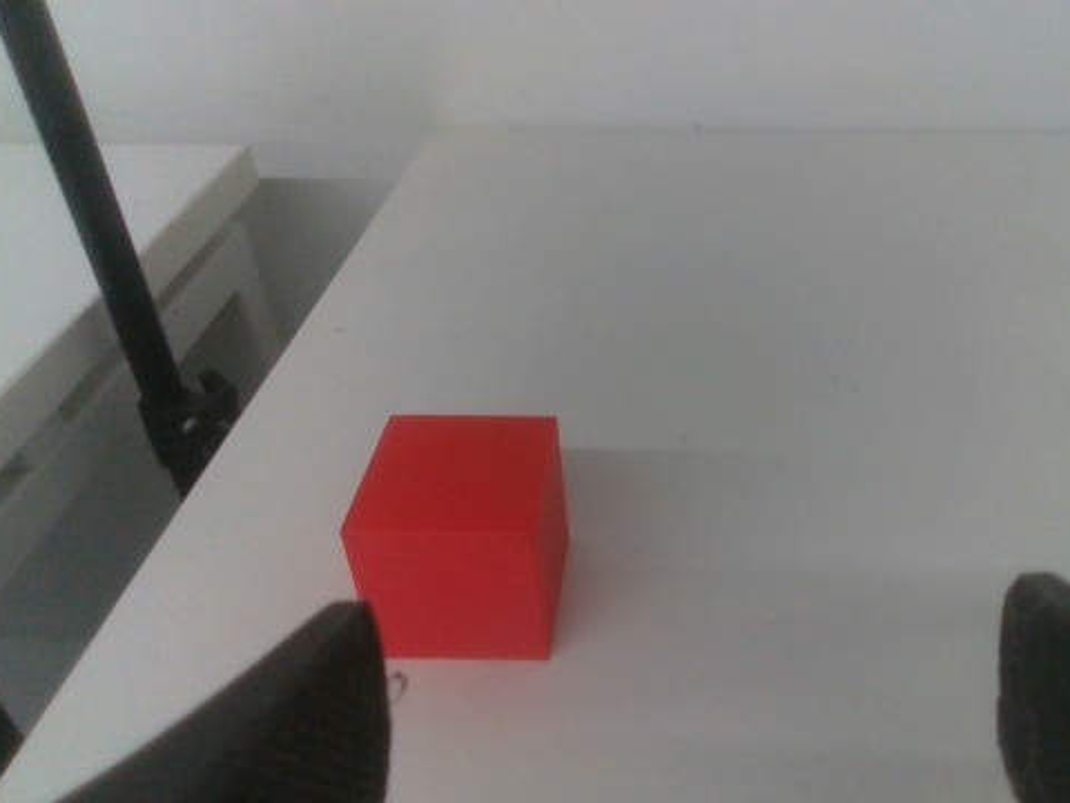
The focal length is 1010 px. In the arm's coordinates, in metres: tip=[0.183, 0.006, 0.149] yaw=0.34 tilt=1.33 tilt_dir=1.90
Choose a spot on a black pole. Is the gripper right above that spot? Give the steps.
Black pole: pixel (99, 246)
Spot straight below the gripper: below the picture
Error right in the picture: about -0.241 m
Error up in the picture: about 0.315 m
Picture right, in the arm's axes = (cos(yaw), sin(yaw)) = (cos(0.34), sin(0.34)) = (0.943, 0.333)
Picture up, in the arm's axes = (-sin(yaw), cos(yaw)) = (-0.333, 0.943)
Move = error right * picture right + error up * picture up = -0.241 * (0.943, 0.333) + 0.315 * (-0.333, 0.943) = (-0.332, 0.217) m
New position = tip + move = (0.183, 0.006) + (-0.332, 0.217) = (-0.149, 0.223) m
Length of the move = sqrt((-0.332)^2 + 0.217^2) = 0.397 m
Lined up (within 0.02 m)? 0.397 >= 0.02, so no
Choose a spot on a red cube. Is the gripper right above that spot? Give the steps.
Red cube: pixel (458, 536)
Spot straight below the gripper: below the picture
Error right in the picture: about -0.057 m
Error up in the picture: about 0.120 m
Picture right, in the arm's axes = (cos(yaw), sin(yaw)) = (cos(0.34), sin(0.34)) = (0.943, 0.333)
Picture up, in the arm's axes = (-sin(yaw), cos(yaw)) = (-0.333, 0.943)
Move = error right * picture right + error up * picture up = -0.057 * (0.943, 0.333) + 0.120 * (-0.333, 0.943) = (-0.094, 0.094) m
New position = tip + move = (0.183, 0.006) + (-0.094, 0.094) = (0.089, 0.100) m
Length of the move = sqrt((-0.094)^2 + 0.094^2) = 0.133 m
Lined up (within 0.02 m)? 0.133 >= 0.02, so no
